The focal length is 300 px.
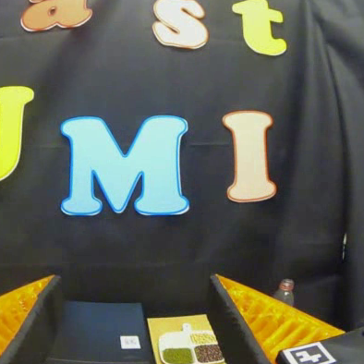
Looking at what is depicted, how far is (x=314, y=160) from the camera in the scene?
89.5cm

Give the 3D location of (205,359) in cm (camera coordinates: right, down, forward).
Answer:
(6.8, 45.7, 55.1)

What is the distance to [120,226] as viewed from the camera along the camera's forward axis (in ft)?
2.582

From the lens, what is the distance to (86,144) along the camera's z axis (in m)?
0.754

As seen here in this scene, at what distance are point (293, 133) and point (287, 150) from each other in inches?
2.58

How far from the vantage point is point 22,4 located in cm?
67.8

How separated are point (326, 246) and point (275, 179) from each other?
325mm

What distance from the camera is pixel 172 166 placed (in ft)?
2.680

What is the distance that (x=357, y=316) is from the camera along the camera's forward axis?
0.735m

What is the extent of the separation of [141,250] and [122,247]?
0.055 m

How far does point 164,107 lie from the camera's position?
0.809m

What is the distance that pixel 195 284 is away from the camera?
850mm

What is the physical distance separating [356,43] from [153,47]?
71.2cm

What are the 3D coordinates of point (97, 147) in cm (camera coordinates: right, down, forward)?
(-22.3, -10.4, 76.2)

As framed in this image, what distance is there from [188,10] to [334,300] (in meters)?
1.246

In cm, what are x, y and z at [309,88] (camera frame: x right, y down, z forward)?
(44.1, -34.9, 89.6)

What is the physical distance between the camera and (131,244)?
2.615 ft

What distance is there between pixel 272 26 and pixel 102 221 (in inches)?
37.16
